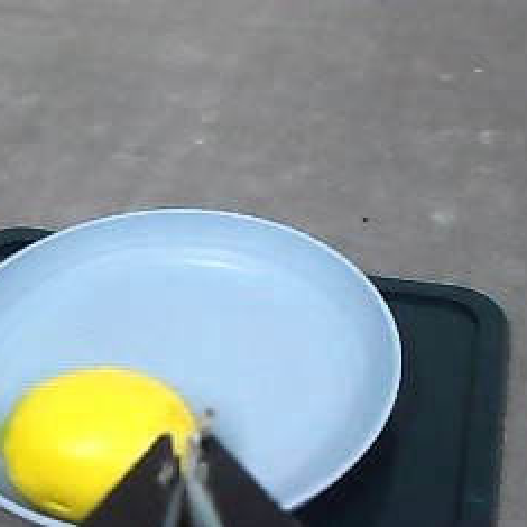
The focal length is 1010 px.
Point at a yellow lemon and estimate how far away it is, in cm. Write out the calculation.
Location: (79, 431)
Edges: (15, 481), (162, 383)
Size in pixels = √((162 − 15)² + (481 − 383)²) = 177 px
Actual size ≈ 6.4 cm
Depth = focal length × actual size / size in pixels = 1010 × 6.4 / 177 = 36.5 cm
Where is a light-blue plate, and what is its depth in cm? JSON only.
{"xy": [234, 308], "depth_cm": 47.1}
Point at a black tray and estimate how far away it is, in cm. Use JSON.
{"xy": [407, 514], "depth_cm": 38.5}
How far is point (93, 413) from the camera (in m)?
0.361
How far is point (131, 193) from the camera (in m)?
0.568
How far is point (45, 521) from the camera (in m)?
0.356
